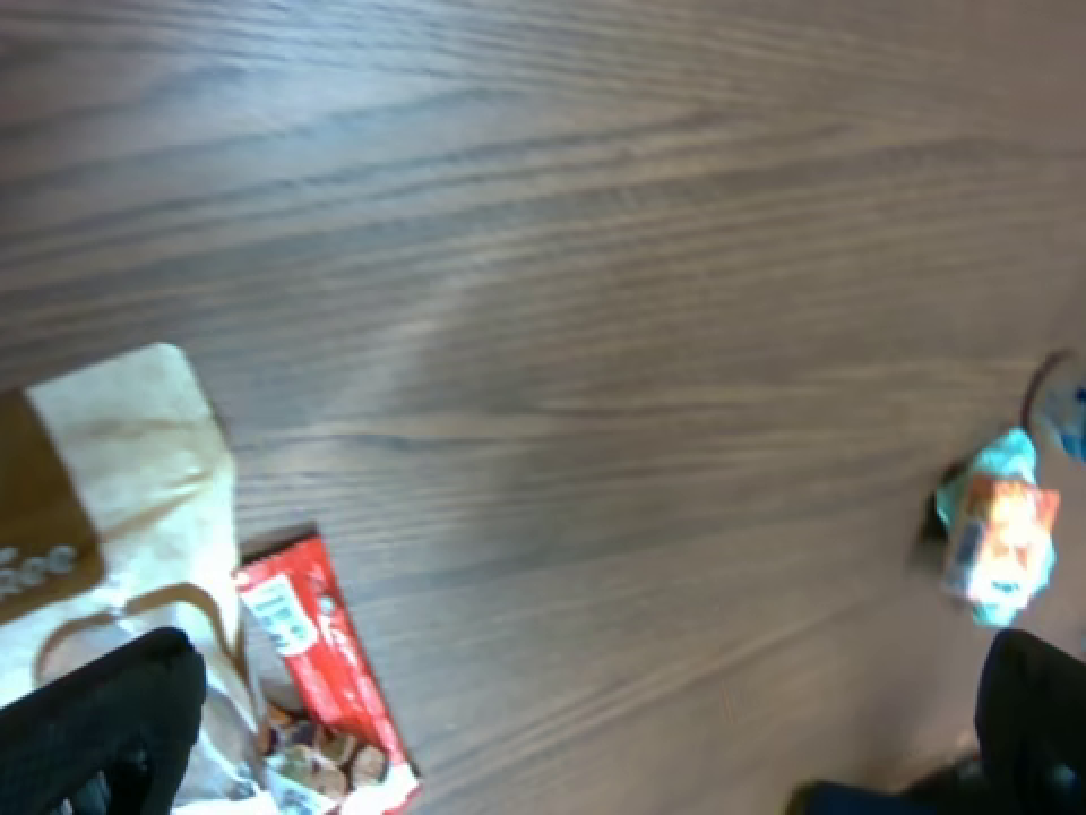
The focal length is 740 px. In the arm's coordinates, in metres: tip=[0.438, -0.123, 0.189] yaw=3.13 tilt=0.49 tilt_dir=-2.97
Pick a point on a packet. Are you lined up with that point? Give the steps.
Packet: pixel (340, 770)
Going straight down, the gripper lands at: (318, 322)
Error right in the picture ~ -0.016 m, ignoring height (the point only appears right of the landing spot because of the viewpoint)
Error up in the picture ~ -0.178 m
Picture right, in the arm's axes = (cos(yaw), sin(yaw)) = (cos(3.13), sin(3.13)) = (-1.000, 0.012)
Picture up, in the arm's axes = (-sin(yaw), cos(yaw)) = (-0.012, -1.000)
Move = error right * picture right + error up * picture up = -0.016 * (-1.000, 0.012) + (-0.178) * (-0.012, -1.000) = (0.018, 0.178) m
Goal = tip + move = (0.438, -0.123) + (0.018, 0.178) = (0.456, 0.055) m
Distance to move = sqrt(0.018**2 + 0.178**2) = 0.179 m
Lined up (within 0.02 m)? 0.179 >= 0.02, so no
